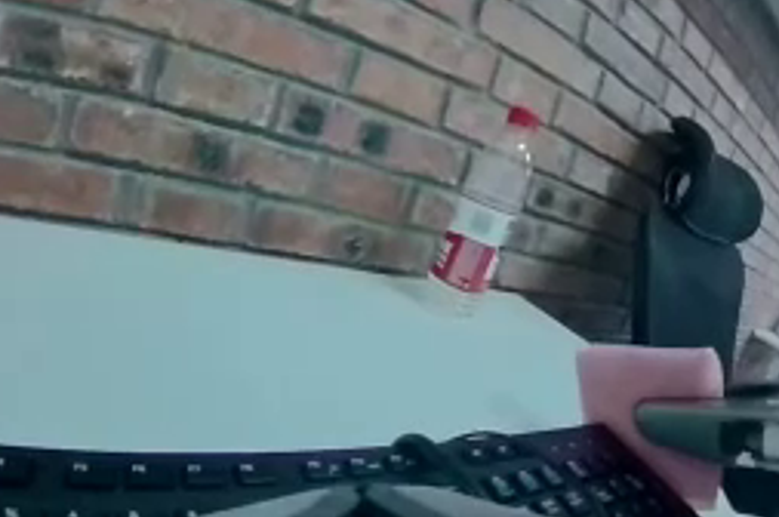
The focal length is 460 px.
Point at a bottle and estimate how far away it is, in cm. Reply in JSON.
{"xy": [503, 173], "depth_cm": 43.9}
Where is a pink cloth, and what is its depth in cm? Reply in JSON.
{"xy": [620, 373], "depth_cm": 27.9}
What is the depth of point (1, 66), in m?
0.315
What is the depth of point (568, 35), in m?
0.538
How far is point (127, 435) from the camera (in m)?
0.197
